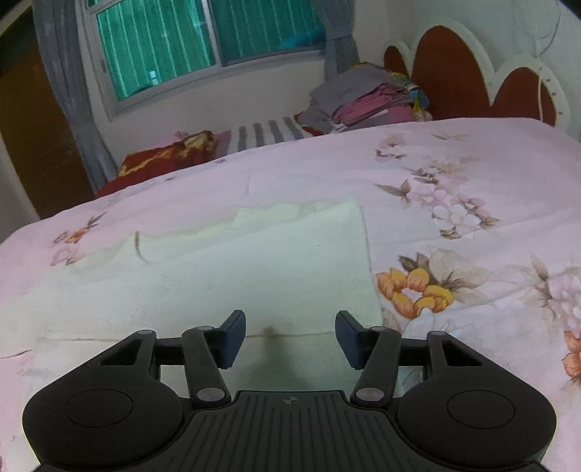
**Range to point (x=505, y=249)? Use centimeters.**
20.8 cm

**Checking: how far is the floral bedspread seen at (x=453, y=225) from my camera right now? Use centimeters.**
24.8 cm

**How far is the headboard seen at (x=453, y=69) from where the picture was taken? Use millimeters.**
876 mm

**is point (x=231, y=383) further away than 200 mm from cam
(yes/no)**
no

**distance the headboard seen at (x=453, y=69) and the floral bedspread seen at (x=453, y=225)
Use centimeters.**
118.9 cm

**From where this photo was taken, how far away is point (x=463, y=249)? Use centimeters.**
22.1 cm

